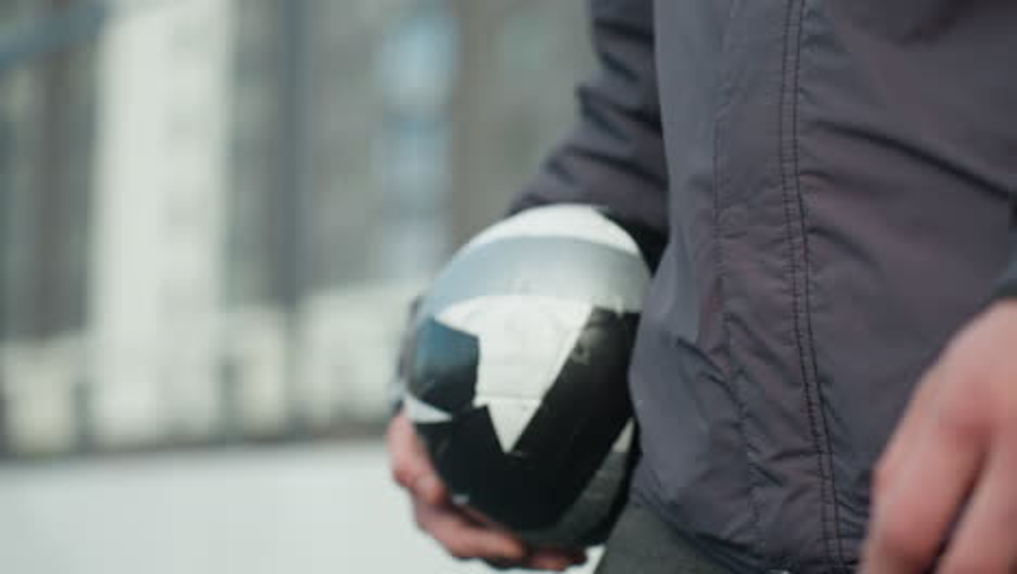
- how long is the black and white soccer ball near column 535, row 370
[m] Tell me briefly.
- It measures roughly 0.21 metres.
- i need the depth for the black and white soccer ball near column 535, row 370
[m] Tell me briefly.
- That's 1.40 metres.
